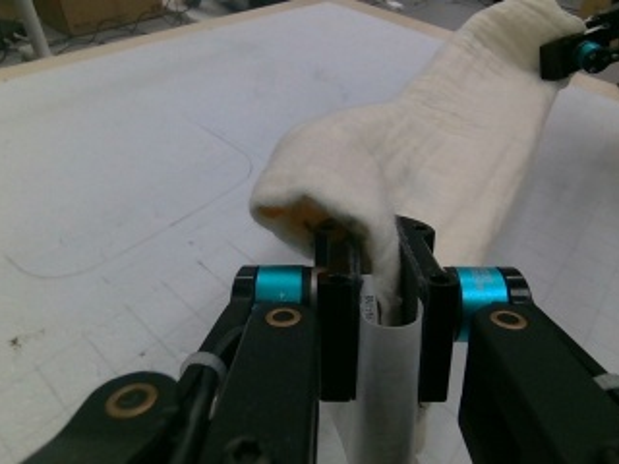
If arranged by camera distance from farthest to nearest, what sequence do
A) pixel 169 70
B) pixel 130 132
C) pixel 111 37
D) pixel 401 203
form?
pixel 111 37 > pixel 169 70 > pixel 130 132 > pixel 401 203

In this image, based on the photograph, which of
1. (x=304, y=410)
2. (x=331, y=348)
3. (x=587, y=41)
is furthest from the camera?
(x=587, y=41)

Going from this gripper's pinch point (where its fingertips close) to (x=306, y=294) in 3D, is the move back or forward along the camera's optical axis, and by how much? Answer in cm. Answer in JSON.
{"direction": "back", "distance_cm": 2.9}

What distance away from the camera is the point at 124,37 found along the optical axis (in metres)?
2.079

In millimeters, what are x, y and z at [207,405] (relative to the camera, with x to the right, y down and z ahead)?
(-15, 25, 62)

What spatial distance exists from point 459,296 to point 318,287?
28 millimetres

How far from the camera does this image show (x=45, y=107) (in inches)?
12.48

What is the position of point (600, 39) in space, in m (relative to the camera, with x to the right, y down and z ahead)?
(0.178, -0.118, 0.246)

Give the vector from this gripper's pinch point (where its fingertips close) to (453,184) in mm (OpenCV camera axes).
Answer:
(49, -29, 71)

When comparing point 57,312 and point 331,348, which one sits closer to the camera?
point 331,348

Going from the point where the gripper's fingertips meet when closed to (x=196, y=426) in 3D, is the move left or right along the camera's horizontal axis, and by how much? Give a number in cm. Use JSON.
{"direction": "left", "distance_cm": 3.0}

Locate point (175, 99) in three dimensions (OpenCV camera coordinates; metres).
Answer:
(-0.106, -0.105, 0.337)

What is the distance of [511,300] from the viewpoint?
0.262 ft

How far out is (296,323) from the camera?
70 mm

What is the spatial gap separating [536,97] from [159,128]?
0.249 meters

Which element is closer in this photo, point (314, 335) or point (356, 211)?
point (314, 335)

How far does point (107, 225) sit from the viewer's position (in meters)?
0.232

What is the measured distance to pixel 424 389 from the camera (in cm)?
8.5

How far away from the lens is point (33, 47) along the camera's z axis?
65.62 inches

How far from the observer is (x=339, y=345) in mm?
83

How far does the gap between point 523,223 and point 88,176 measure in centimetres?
26.8

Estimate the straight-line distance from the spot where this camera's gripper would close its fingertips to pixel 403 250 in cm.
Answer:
1.8

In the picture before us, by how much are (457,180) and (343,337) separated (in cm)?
12.7

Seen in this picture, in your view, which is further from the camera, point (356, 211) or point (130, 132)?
point (130, 132)

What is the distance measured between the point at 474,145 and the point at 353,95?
0.601ft

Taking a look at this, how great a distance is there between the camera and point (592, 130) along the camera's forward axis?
1.143 ft

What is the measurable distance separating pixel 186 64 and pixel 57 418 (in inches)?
12.55
